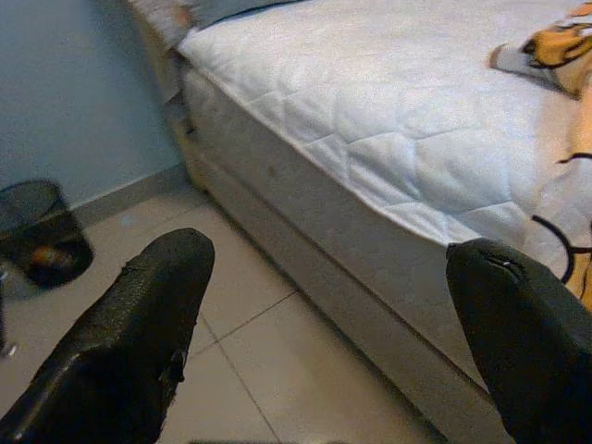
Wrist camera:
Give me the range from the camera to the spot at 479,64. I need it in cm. 60.2
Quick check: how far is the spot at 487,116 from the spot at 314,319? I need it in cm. 64.4
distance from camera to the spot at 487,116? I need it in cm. 49.0
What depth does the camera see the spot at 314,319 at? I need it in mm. 962
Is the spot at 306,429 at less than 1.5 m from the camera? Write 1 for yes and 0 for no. 1
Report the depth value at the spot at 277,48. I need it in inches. 31.3
